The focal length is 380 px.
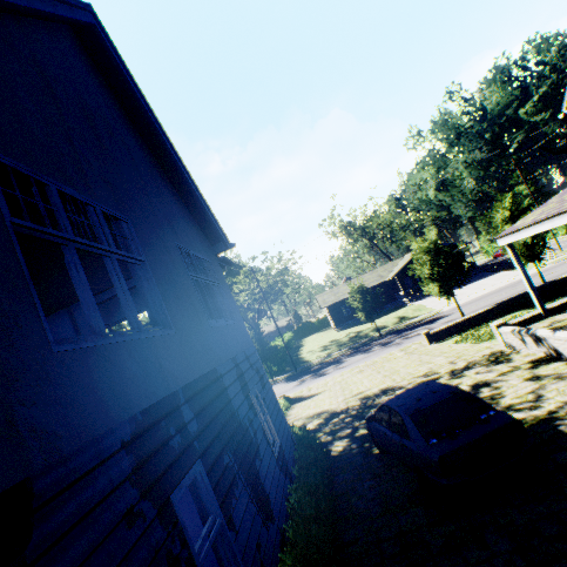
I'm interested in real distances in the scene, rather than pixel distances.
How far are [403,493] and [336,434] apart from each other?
5225 millimetres

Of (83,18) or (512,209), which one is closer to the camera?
(83,18)

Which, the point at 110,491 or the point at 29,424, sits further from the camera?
the point at 110,491

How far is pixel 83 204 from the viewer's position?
15.9 ft

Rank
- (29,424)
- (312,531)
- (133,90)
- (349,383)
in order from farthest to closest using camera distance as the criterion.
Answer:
1. (349,383)
2. (133,90)
3. (312,531)
4. (29,424)

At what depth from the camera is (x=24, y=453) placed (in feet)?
7.94

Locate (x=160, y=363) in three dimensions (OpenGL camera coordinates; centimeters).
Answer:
(-168, -108, -497)

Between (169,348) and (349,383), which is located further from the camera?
(349,383)

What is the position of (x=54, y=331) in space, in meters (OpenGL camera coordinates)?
(-7.79, -1.64, -12.32)

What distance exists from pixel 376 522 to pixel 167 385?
5297 mm

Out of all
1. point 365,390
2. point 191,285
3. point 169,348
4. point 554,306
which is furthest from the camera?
point 365,390

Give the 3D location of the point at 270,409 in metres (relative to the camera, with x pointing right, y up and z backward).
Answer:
(-0.38, -3.47, -10.30)

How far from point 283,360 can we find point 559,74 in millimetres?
79335

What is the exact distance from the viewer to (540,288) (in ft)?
82.6

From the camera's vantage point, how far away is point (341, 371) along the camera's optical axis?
29595mm

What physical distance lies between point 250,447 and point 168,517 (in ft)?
11.8

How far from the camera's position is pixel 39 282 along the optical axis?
11.4 m

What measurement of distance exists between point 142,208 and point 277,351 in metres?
38.1

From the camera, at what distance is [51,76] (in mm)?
5590

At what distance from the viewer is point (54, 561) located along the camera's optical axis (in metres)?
2.30

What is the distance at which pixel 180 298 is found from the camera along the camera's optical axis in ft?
22.8

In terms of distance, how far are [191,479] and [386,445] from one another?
237 inches

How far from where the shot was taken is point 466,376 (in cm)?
1347
